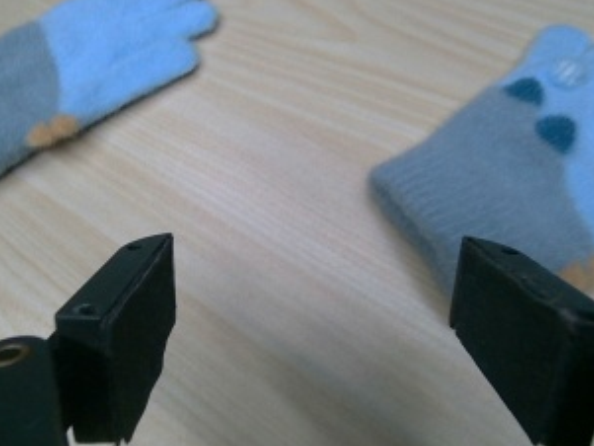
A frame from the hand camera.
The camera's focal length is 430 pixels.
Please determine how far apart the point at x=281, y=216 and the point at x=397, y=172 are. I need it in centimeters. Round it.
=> 4 centimeters.
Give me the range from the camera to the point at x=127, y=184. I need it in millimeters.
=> 161 millimeters.
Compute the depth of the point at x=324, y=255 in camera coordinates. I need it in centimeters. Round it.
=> 14 centimeters.
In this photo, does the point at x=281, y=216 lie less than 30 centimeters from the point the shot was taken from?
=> Yes.
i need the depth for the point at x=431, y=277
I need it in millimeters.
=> 138 millimeters.
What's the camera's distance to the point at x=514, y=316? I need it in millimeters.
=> 78 millimeters.
